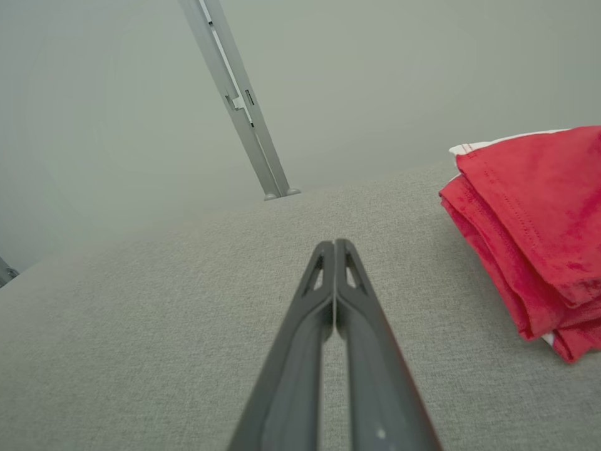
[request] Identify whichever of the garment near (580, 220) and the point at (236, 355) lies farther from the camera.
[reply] the point at (236, 355)
